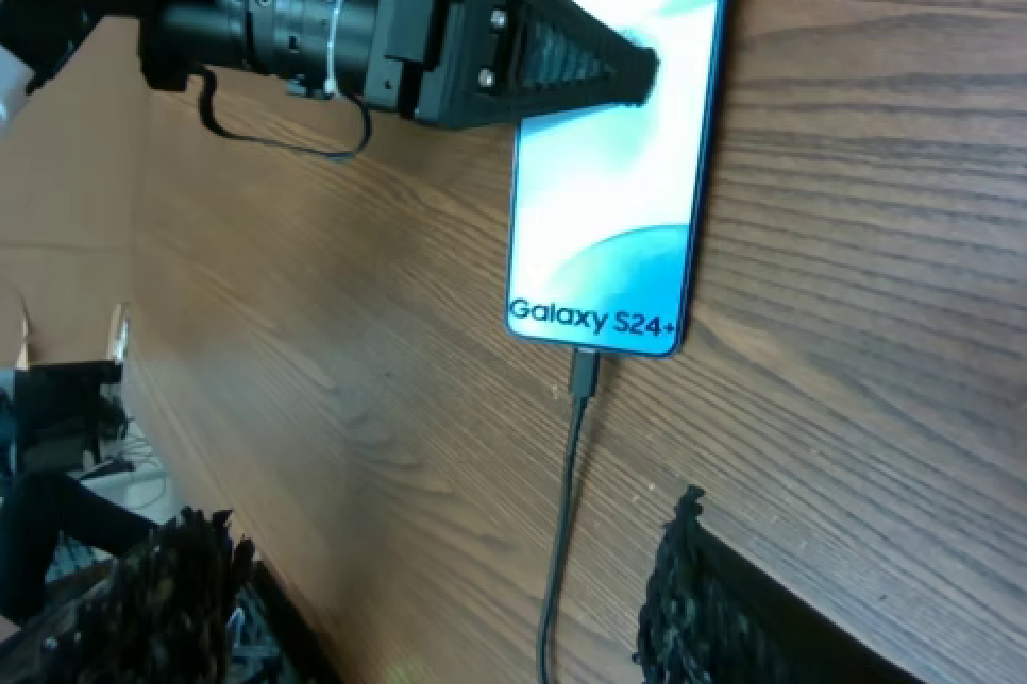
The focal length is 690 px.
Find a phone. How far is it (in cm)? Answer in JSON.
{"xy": [609, 166], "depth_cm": 29.0}
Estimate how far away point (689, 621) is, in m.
0.082
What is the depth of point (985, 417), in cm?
21.2
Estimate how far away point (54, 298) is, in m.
0.804
